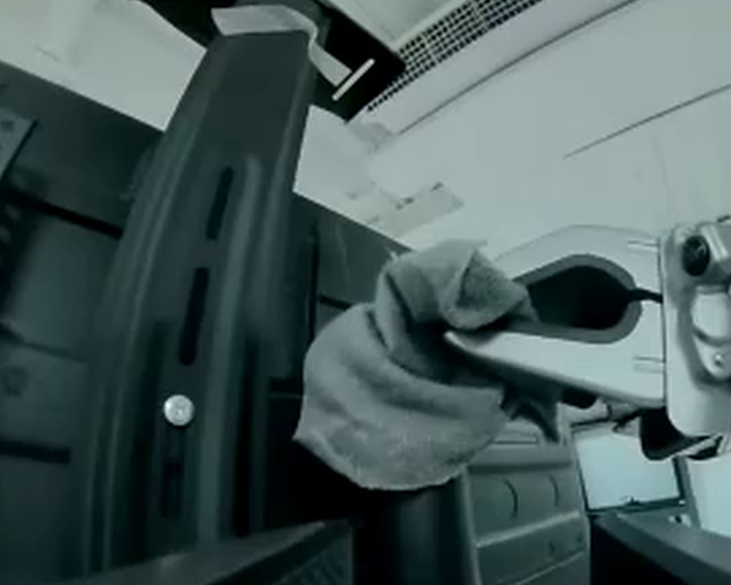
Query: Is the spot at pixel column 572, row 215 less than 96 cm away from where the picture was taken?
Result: no
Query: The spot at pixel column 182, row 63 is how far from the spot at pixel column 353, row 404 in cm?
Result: My estimate is 177.6 cm.
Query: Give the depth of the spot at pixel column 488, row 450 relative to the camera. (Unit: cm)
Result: The spot at pixel column 488, row 450 sits about 26.4 cm away.
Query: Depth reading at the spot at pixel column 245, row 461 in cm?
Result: Looks like 16.5 cm.
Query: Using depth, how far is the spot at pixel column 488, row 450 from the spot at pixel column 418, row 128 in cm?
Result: That's roughly 138.8 cm.
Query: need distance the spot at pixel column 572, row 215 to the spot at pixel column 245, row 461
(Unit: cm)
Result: Best guess: 267.3 cm.
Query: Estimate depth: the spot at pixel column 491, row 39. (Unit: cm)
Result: Roughly 109.3 cm.
